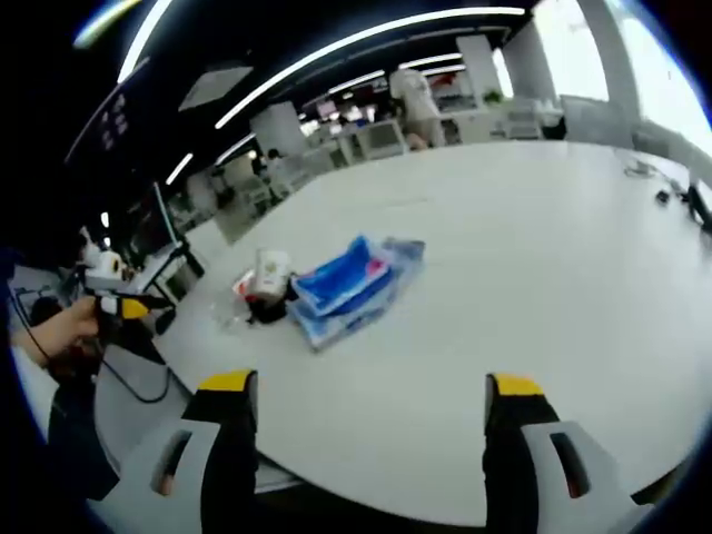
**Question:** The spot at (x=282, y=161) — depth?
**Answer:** 2972 mm

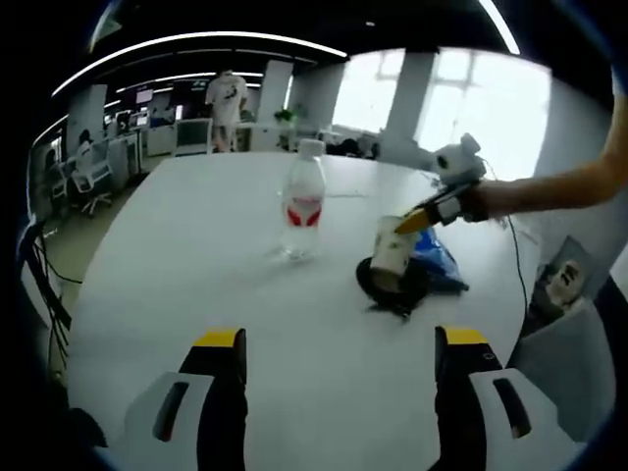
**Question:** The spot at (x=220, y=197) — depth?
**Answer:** 449 mm

